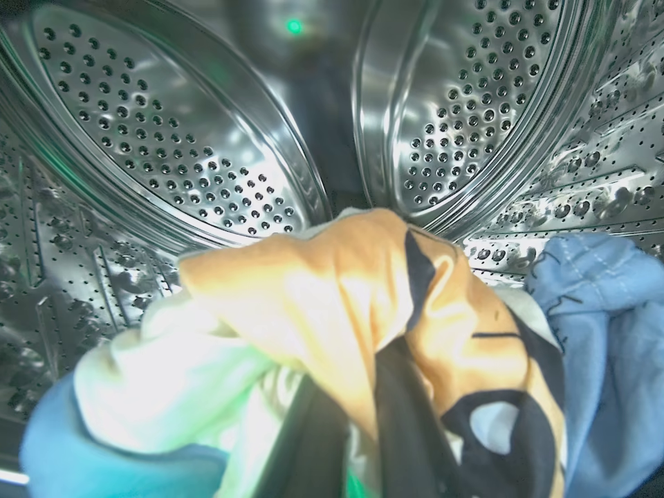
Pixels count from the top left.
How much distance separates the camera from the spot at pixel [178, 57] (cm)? 30.2 centimetres
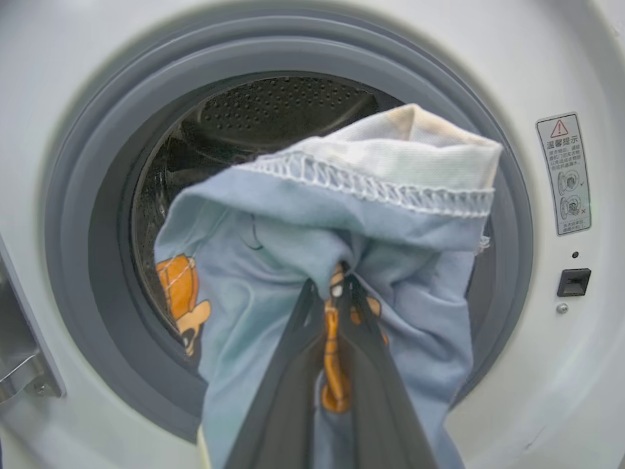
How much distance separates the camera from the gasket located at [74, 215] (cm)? 20.1 centimetres
